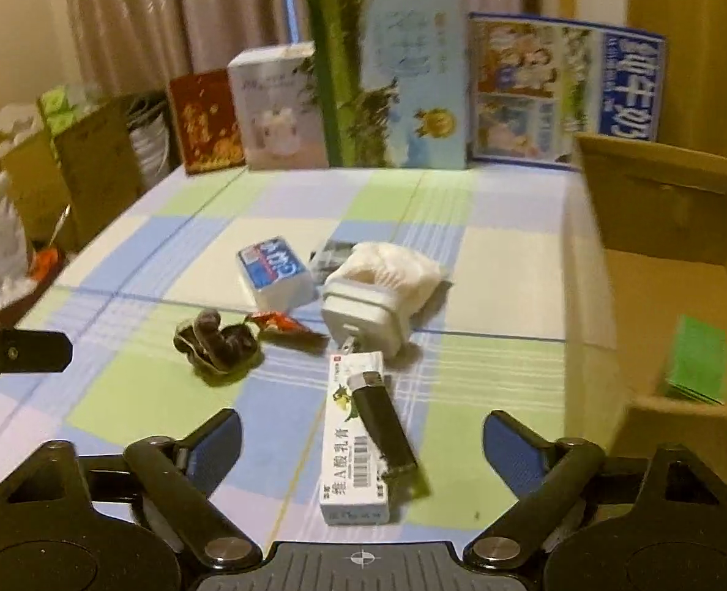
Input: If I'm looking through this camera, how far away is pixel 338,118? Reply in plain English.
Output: I'd estimate 0.622 metres.
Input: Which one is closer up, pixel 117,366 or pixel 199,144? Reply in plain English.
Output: The closer one is pixel 117,366.
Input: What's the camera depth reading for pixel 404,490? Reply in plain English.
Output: The depth is 0.272 metres.
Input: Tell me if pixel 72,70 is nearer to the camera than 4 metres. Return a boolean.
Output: true
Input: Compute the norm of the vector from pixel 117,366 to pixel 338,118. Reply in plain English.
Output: roughly 0.443 metres
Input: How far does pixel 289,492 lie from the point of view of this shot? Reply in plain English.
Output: About 0.277 metres from the camera.
